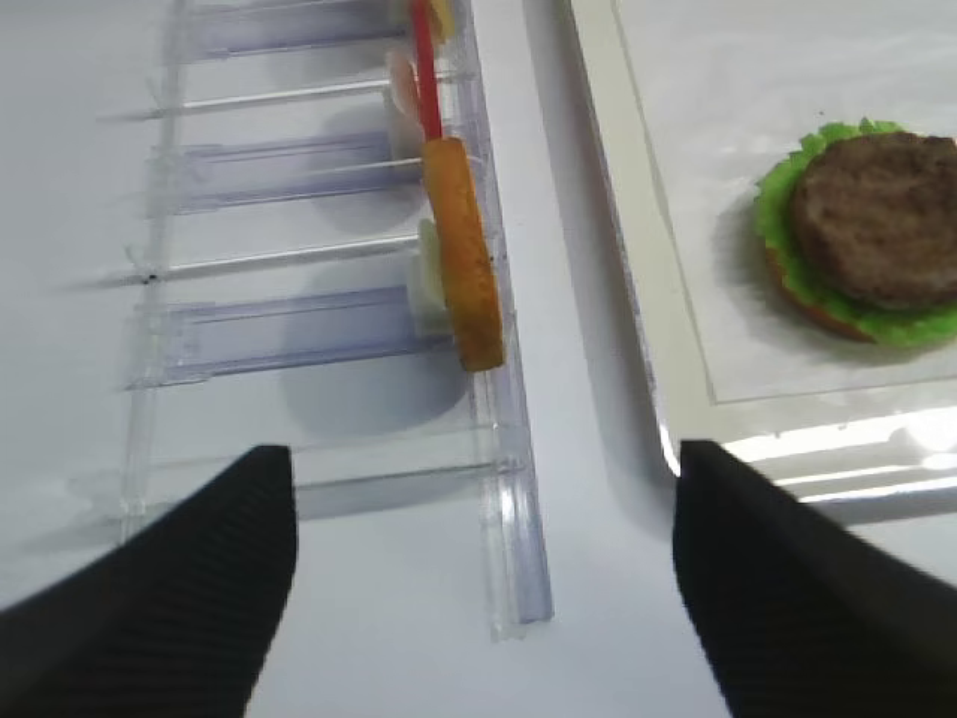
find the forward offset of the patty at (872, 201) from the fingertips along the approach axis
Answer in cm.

21.9 cm

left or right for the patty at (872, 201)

right

